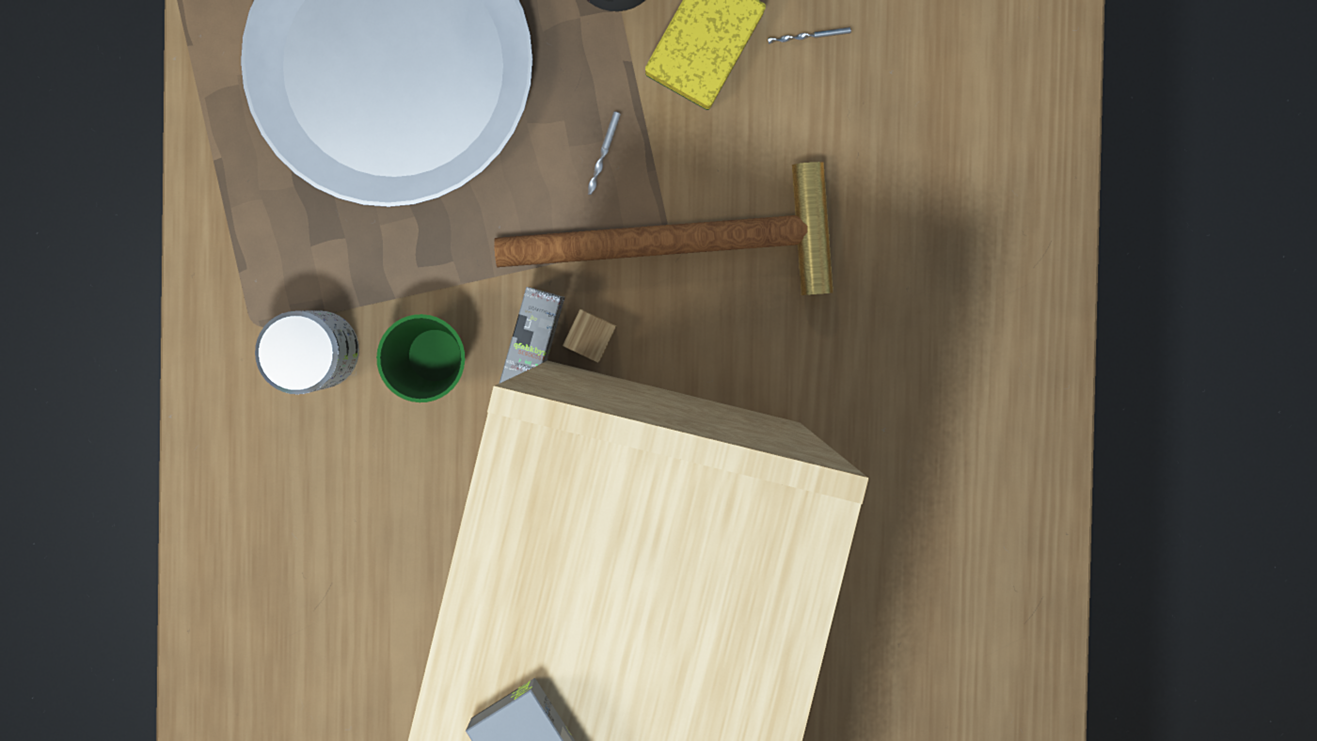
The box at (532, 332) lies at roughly 1.67m from the camera.
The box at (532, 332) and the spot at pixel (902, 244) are 0.33m apart.
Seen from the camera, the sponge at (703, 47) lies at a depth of 1.69m.
